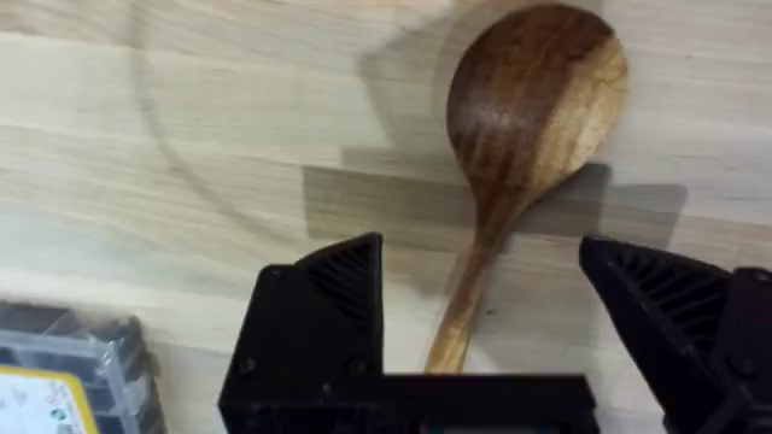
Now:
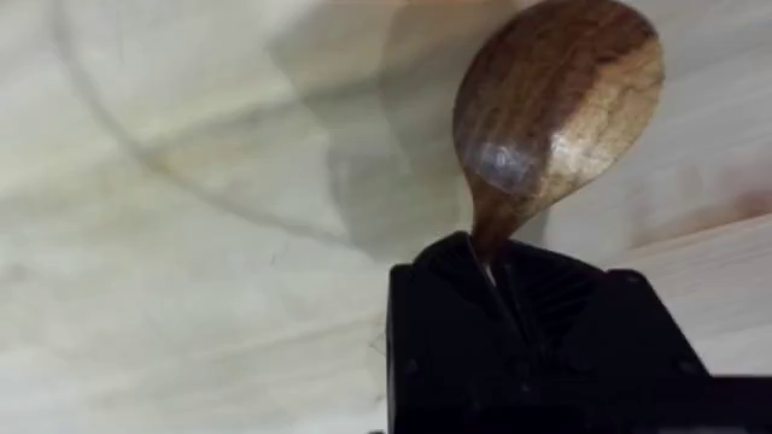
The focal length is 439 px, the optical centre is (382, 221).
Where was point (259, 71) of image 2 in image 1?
out of view
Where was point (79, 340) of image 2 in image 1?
[183, 74]
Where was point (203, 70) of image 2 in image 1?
out of view
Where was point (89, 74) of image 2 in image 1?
out of view
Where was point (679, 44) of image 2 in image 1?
out of view
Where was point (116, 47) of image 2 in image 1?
out of view
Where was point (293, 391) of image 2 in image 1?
[397, 262]
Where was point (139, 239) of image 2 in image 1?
out of view
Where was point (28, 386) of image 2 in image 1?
[76, 113]
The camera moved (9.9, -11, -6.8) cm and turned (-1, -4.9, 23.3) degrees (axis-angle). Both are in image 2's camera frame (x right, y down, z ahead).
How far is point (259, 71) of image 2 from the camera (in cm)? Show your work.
In image 1: out of view, so can't triangulate
Depth by eye: about 20.1 cm
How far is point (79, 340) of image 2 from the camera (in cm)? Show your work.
In image 1: (183, 74)
Lens distortion: small
Corrected for the turn = (183, 74) rotated by (1, 4.9, -23.3) degrees = (184, 152)
Parallax in y = 152 - 340 = -188 px
Pixels from centre = 152 - 221 = -69 px
Depth = (focal length * move down - pixels from centre * move ahead) / parallax = (439 * (-11) - (-69) * (-6.8)) / (-188) = (-4829 - 469.2) / (-188) = -5298.2 / (-188) = 28.2 cm
